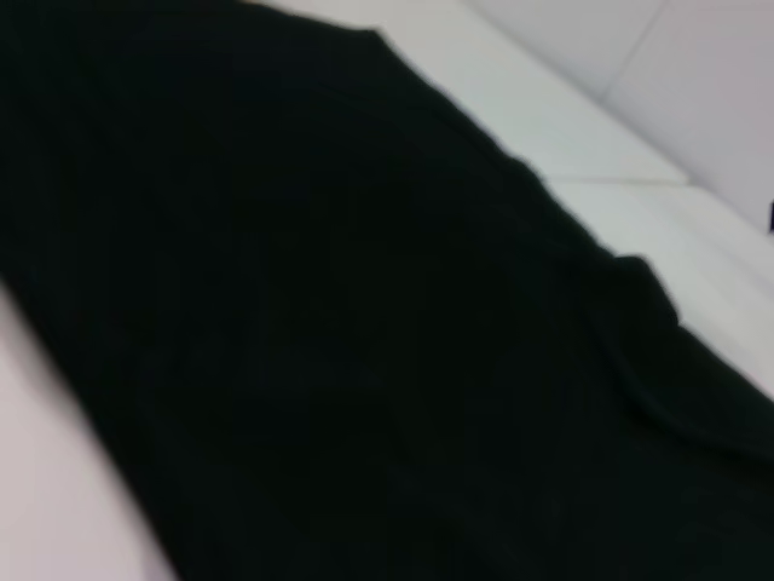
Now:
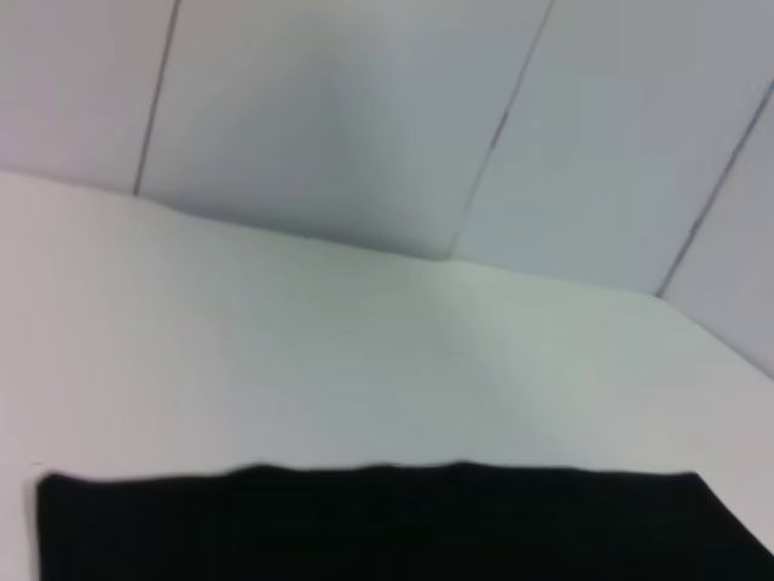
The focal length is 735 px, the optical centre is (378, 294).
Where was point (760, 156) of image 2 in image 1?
out of view
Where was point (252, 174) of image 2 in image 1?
out of view
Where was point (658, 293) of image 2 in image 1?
out of view
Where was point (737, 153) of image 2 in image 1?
out of view
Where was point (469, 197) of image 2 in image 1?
out of view
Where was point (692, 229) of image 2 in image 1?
out of view
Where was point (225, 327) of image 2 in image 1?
out of view
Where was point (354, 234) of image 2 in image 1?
out of view
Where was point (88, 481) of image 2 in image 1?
out of view
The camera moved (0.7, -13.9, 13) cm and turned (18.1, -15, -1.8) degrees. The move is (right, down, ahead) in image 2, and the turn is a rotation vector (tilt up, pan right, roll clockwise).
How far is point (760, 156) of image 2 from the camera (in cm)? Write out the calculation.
Same point in image 1: out of view, so can't triangulate
Estimated depth ≈ 99.1 cm
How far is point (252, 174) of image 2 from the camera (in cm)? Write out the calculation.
Same point in image 1: out of view, so can't triangulate
Estimated depth ≈ 79.6 cm
